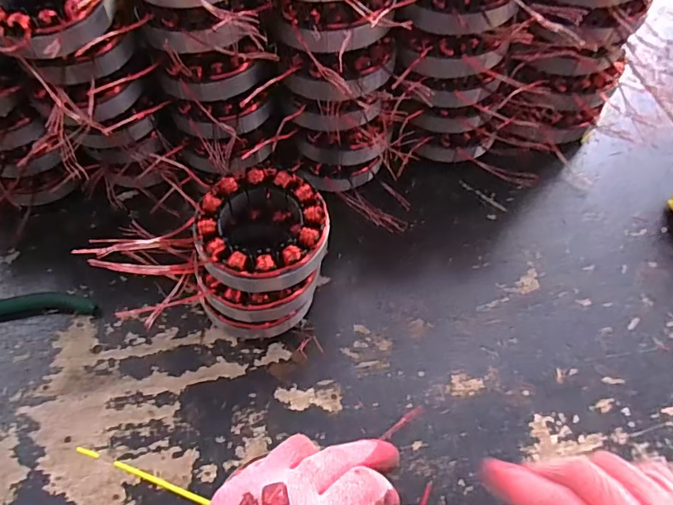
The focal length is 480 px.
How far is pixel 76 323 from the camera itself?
0.35 meters

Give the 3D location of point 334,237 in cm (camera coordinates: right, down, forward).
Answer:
(-0.3, -1.2, 40.9)

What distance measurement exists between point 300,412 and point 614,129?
0.39 meters

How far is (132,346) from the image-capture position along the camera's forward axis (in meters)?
0.35

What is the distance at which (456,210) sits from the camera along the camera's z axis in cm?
43.7

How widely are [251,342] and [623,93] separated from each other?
17.10 inches

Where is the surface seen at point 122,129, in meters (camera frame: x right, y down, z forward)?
(-0.165, -0.095, 0.351)

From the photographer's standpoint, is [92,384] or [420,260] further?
[420,260]

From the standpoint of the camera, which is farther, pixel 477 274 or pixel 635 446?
pixel 477 274

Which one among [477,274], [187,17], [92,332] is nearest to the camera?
[187,17]

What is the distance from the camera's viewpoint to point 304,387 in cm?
34.3

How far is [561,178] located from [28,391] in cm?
47.3

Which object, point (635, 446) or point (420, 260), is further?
point (420, 260)

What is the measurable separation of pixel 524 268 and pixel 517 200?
6.9 cm

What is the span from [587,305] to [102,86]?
0.39 metres

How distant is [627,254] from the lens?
419 mm

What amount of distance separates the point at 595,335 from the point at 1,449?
0.43m

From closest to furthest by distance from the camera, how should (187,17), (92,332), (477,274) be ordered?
(187,17)
(92,332)
(477,274)

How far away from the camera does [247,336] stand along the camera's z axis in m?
0.36

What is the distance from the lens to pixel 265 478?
9.53 inches

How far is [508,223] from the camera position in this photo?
432 millimetres

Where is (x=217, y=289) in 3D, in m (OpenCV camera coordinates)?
(-0.080, 0.025, 0.311)

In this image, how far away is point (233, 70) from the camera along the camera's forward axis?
1.120 feet
